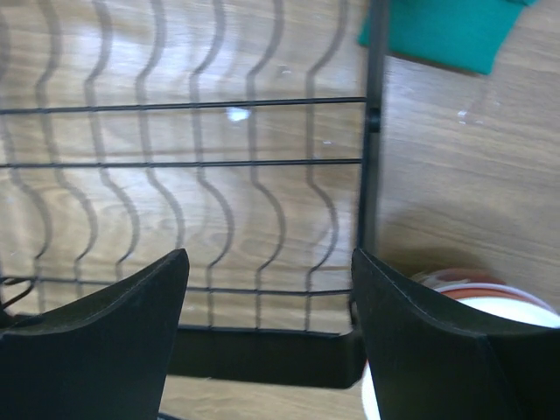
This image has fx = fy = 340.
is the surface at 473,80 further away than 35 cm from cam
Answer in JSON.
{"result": false}
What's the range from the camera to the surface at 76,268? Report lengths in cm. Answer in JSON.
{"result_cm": 28.9}
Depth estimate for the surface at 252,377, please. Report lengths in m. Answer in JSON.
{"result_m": 0.218}
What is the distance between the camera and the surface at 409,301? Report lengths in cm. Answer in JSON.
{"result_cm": 8.7}
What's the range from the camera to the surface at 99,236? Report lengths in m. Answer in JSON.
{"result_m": 0.277}
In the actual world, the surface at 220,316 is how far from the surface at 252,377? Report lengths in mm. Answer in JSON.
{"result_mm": 75}
